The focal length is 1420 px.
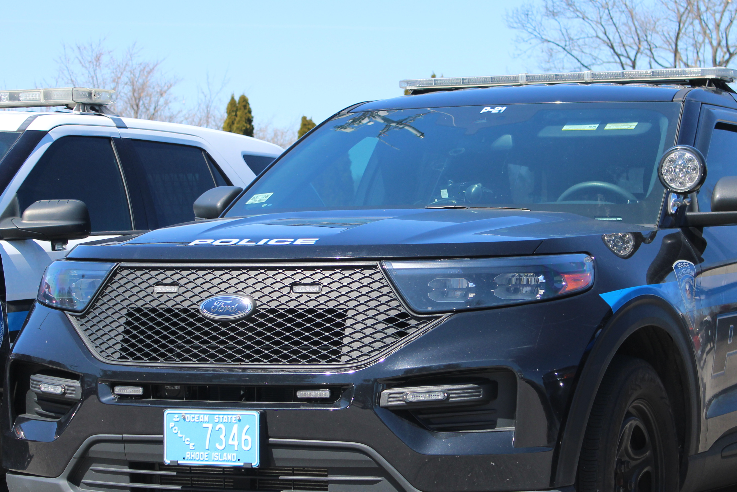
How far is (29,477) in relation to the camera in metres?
4.93

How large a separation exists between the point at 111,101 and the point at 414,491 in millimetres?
4521

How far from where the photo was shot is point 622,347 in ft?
16.4

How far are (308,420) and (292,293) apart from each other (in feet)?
1.39

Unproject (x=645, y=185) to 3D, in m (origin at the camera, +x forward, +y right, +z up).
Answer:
(5.50, 1.08, 0.23)

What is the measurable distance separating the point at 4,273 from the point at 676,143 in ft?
10.0

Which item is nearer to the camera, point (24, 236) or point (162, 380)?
point (162, 380)

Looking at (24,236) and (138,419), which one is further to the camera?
(24,236)

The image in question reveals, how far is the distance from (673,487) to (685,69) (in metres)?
2.37

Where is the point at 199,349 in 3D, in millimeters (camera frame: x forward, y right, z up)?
(4634, -549, -334)

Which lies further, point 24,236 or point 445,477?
point 24,236

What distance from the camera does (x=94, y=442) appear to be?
15.5ft

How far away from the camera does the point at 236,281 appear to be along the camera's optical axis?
15.2 ft

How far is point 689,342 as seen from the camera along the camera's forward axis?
522 centimetres

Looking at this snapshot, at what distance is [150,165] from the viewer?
7802 millimetres

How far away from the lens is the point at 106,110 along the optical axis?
8069 mm

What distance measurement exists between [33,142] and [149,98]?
37589mm

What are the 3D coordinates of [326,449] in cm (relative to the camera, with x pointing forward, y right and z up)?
(441, -13, -63)

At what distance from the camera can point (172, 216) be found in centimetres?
781

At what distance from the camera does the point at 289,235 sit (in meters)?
4.79

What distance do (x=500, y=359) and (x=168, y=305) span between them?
1146mm
